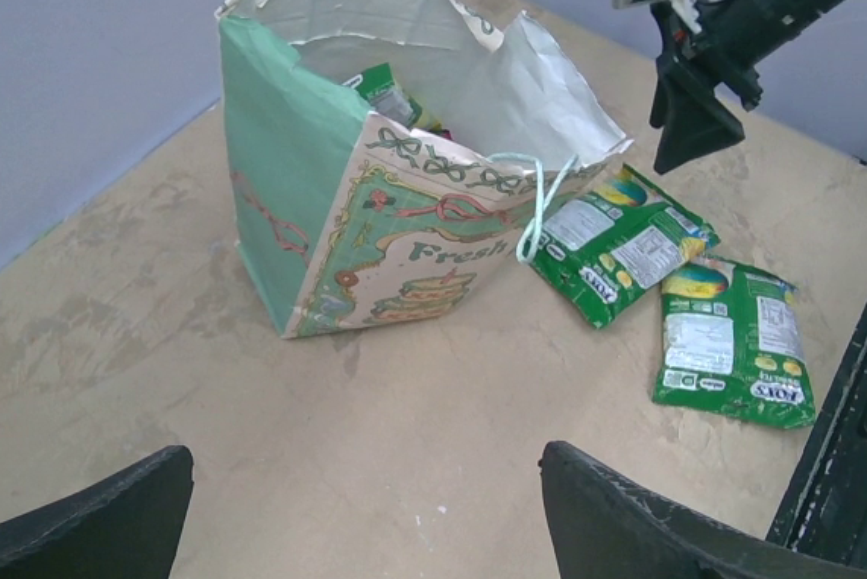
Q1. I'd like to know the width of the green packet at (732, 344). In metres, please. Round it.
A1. 0.12 metres

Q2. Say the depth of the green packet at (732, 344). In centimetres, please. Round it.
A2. 53 centimetres

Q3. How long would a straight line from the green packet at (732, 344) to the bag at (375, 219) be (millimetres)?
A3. 357 millimetres

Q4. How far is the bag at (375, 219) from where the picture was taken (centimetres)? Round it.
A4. 39 centimetres

